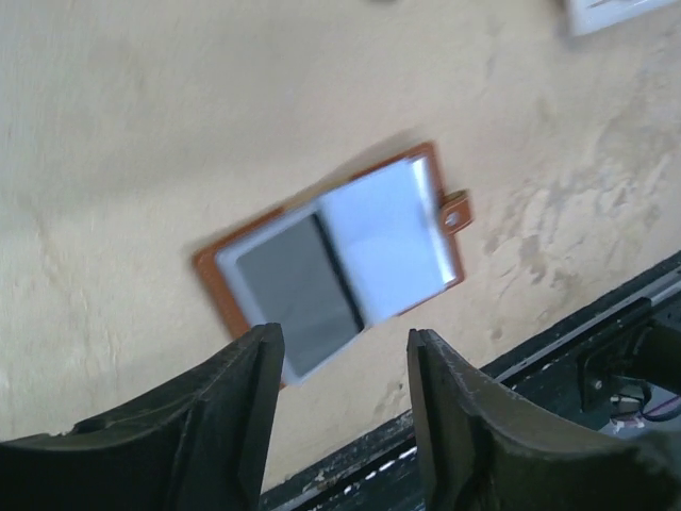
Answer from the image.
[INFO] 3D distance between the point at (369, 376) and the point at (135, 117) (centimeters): 22
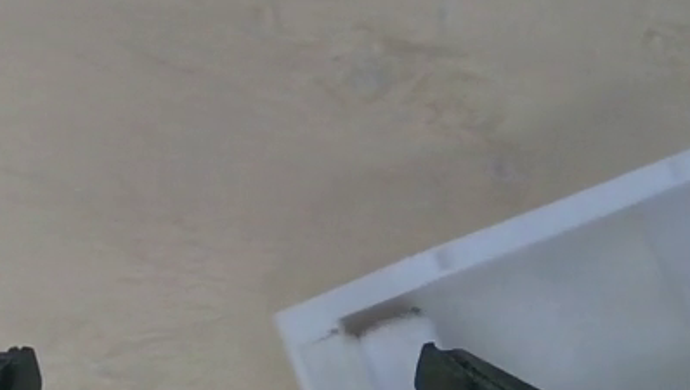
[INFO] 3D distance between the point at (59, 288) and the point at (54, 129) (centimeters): 7
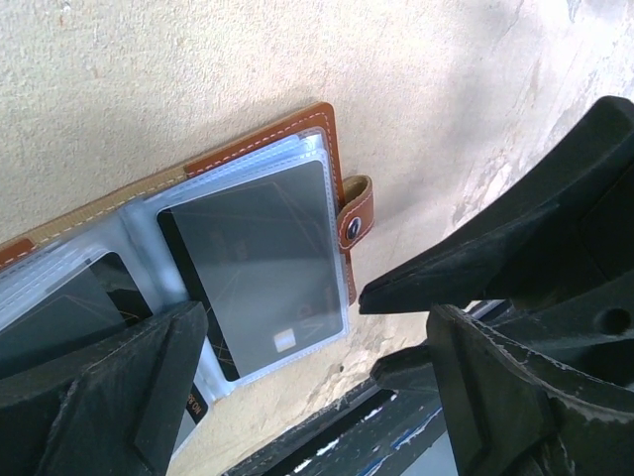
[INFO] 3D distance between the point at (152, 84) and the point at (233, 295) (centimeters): 7
